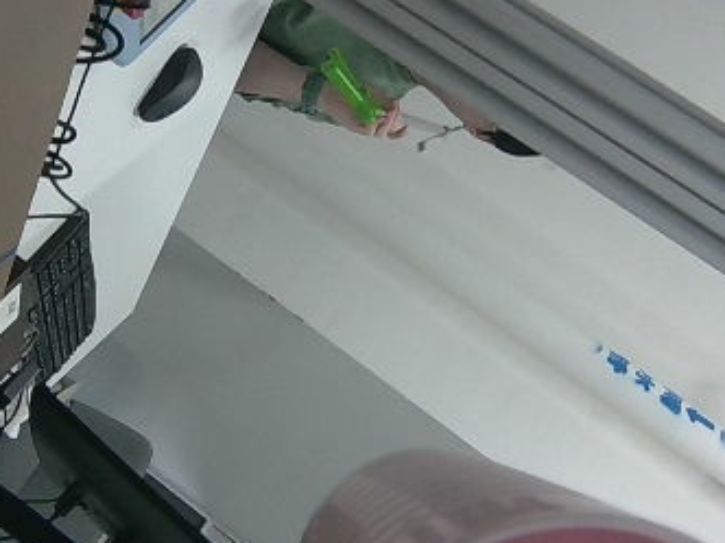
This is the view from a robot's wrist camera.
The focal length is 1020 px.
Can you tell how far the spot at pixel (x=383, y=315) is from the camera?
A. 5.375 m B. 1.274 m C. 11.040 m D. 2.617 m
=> D
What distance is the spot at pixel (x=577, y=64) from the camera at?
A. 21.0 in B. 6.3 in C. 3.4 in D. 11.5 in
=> A
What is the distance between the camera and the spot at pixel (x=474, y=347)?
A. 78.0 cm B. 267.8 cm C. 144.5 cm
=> B
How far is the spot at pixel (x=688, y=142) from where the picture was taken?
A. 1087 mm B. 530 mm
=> B
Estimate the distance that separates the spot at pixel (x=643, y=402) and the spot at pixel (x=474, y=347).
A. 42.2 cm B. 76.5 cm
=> A
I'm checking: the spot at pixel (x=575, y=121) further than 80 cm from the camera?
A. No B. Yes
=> A
